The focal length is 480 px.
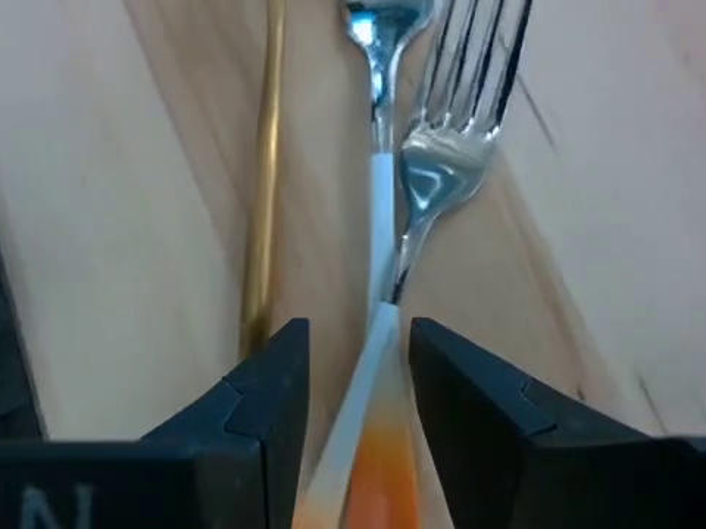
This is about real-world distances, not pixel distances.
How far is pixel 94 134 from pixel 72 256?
0.036 metres

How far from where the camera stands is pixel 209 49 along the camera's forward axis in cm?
12.9

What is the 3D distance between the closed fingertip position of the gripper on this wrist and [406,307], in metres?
0.011

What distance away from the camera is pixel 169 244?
125 millimetres

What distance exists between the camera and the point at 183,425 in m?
0.059

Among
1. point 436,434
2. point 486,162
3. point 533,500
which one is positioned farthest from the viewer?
point 486,162

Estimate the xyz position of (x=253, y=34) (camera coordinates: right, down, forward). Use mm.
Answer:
(-27, -62, 127)

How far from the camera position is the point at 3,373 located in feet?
0.416

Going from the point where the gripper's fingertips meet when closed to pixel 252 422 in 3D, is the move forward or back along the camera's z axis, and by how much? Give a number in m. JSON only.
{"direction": "back", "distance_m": 0.049}

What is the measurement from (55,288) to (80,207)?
24 millimetres

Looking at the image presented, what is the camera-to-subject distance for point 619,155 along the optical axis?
0.354 feet

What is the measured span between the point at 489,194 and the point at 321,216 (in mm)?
40

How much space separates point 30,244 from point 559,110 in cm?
14.5

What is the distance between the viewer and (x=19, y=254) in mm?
133

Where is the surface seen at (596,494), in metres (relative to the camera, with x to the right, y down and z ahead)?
(0.025, 0.024, 0.051)

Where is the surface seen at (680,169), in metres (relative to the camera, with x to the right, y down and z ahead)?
(0.070, -0.020, 0.106)

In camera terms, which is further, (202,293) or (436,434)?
(202,293)

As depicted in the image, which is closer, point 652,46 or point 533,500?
point 533,500

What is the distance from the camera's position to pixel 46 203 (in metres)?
0.133

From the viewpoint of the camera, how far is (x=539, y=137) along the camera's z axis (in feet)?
0.365

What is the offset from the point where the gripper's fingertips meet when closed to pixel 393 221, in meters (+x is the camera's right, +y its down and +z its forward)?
(0.005, -0.028, 0.002)

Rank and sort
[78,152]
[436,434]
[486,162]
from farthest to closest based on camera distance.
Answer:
[78,152] > [486,162] > [436,434]

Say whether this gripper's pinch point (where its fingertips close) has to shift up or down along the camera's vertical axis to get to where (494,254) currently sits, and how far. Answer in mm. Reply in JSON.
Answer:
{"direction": "up", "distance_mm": 20}

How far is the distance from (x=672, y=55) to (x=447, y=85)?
4.8 centimetres

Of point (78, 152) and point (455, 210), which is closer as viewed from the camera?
point (455, 210)

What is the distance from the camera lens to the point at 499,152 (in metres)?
0.112
